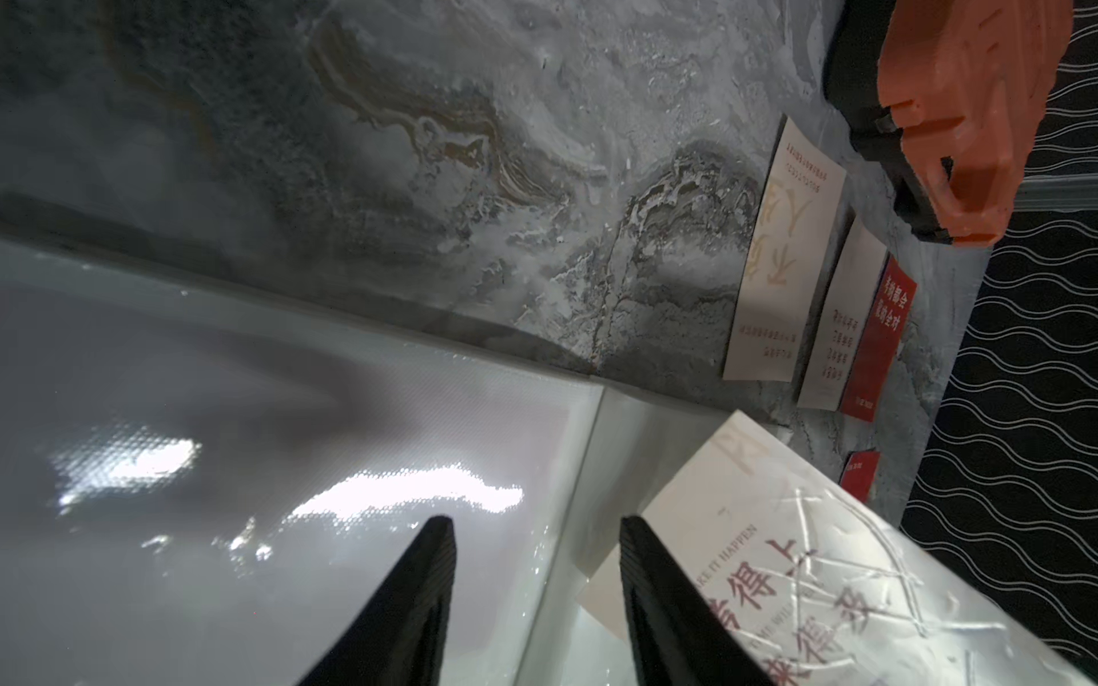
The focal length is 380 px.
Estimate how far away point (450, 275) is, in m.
0.128
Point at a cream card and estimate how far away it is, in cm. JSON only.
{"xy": [806, 179], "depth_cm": 24.2}
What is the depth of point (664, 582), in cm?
7.1
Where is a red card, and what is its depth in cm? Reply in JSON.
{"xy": [894, 298], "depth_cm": 37.7}
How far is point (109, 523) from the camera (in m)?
0.086
